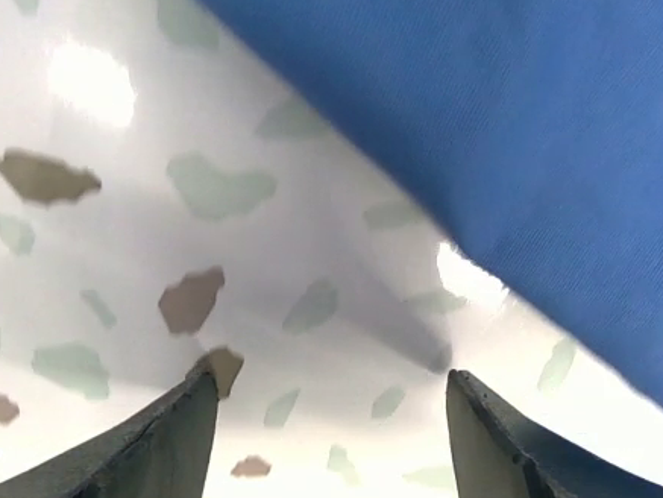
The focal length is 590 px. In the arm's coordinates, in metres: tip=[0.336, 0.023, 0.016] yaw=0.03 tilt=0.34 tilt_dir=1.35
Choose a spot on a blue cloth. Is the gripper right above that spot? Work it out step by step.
Blue cloth: at (603, 91)
Going straight down, the gripper lands at: (331, 370)
Offset right in the image ≈ 0.057 m
Offset up in the image ≈ 0.069 m
Image right, in the arm's axes = (cos(yaw), sin(yaw)) = (cos(0.03), sin(0.03)) = (1.000, 0.030)
Image up, in the arm's axes = (-sin(yaw), cos(yaw)) = (-0.030, 1.000)
Move = offset right × image right + offset up × image up = 0.057 × (1.000, 0.030) + 0.069 × (-0.030, 1.000) = (0.055, 0.071) m
Target = tip + move = (0.336, 0.023) + (0.055, 0.071) = (0.391, 0.094) m
Distance to move = √(0.055² + 0.071²) = 0.090 m
Lined up (within 0.02 m)? 0.090 ≥ 0.02, so no
